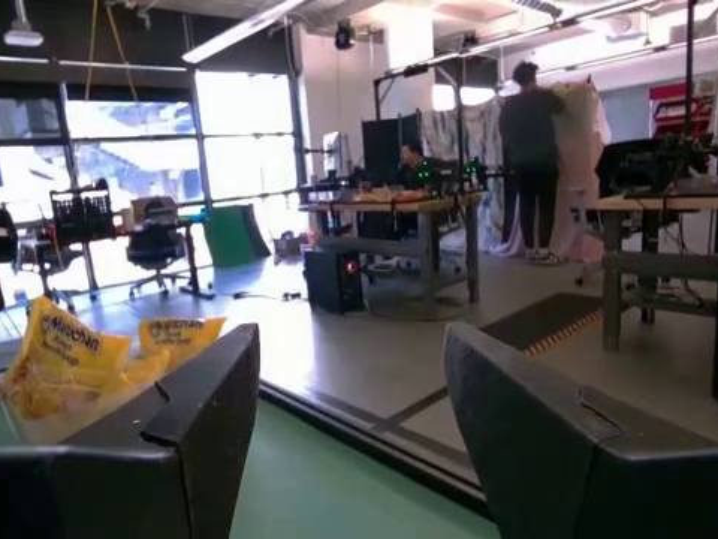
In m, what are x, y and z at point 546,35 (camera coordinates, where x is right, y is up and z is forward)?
(1.913, 2.399, 5.214)

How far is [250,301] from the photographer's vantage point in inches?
158.00

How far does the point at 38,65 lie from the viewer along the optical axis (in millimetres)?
4062

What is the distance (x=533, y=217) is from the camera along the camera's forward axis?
4.318 metres

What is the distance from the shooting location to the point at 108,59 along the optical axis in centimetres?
440.7

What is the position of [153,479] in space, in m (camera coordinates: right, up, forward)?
(-0.021, -0.022, 0.049)

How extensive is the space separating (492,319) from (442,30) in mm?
3665

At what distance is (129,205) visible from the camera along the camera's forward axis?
3.772 metres

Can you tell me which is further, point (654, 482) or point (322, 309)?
point (322, 309)

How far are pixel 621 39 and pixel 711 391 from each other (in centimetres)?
397.3

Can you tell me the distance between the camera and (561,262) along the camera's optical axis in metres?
4.375

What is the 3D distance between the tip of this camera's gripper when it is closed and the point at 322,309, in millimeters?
3570

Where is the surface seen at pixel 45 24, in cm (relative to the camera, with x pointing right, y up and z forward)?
(-272.9, 213.5, 407.2)

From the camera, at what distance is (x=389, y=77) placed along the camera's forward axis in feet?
17.042

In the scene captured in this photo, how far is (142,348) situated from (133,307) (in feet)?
11.575

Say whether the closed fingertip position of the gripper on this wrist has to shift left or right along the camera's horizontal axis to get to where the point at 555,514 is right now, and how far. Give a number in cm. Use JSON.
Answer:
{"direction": "right", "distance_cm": 2.7}

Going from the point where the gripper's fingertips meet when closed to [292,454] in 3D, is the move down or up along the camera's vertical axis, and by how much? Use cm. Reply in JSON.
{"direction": "down", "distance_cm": 16.3}

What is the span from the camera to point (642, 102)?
4.718 m

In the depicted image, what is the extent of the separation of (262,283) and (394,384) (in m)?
2.260

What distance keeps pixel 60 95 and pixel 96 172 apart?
0.726 meters

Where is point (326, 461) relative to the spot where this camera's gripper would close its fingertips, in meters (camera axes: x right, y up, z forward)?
(-0.033, -0.164, 0.359)

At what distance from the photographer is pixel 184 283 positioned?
442.5 centimetres

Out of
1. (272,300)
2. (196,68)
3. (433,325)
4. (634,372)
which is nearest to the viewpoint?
(634,372)

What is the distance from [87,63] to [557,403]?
5268 mm

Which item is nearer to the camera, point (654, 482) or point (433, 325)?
point (654, 482)

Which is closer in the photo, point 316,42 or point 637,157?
point 637,157

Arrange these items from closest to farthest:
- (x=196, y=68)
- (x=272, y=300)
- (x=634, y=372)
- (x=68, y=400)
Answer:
(x=68, y=400) → (x=634, y=372) → (x=272, y=300) → (x=196, y=68)
